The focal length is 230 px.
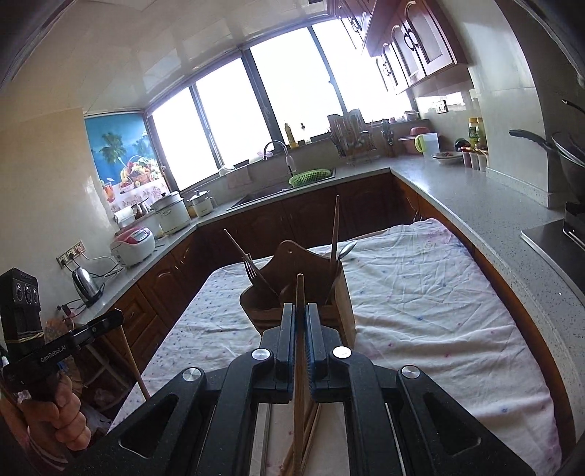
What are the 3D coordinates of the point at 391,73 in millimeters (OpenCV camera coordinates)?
(651, -1225, 1088)

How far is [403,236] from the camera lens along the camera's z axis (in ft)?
1.853

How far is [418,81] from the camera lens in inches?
31.68

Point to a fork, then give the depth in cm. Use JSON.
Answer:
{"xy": [252, 273], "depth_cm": 34.9}

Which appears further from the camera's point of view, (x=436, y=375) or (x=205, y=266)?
(x=205, y=266)

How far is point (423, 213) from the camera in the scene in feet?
2.579

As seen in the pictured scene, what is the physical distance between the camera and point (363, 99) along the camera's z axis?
1.583m

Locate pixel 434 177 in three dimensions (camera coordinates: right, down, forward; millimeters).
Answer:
(577, -309, 779)

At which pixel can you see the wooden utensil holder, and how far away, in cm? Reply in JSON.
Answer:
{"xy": [288, 256], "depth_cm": 33.1}

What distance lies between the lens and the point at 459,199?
1.743 ft

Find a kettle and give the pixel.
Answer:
(85, 286)

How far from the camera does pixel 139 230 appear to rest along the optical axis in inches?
46.58

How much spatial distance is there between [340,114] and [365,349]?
194.2 cm

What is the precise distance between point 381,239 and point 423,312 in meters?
0.289

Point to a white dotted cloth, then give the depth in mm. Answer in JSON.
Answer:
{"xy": [420, 293], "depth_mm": 377}

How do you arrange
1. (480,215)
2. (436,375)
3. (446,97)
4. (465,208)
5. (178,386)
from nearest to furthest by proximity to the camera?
1. (178,386)
2. (436,375)
3. (480,215)
4. (465,208)
5. (446,97)

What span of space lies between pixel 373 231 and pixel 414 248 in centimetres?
91.3

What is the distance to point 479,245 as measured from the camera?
35.8 cm

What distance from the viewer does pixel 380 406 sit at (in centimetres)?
4.8

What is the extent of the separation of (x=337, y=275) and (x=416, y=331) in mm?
168

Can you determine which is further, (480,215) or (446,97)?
(446,97)
